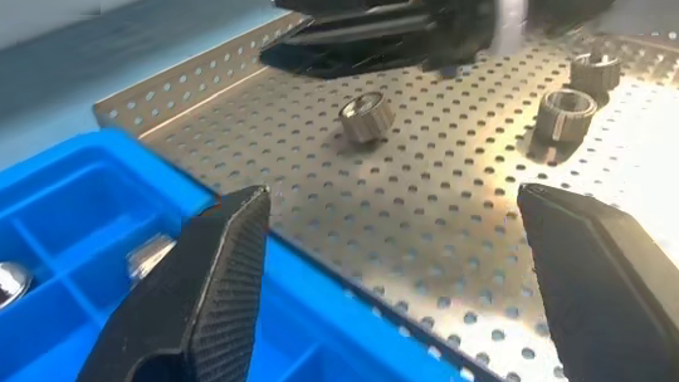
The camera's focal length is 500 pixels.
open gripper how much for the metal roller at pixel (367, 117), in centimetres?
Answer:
3.4 cm.
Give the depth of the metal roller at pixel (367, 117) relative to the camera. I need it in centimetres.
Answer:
33.6 cm.
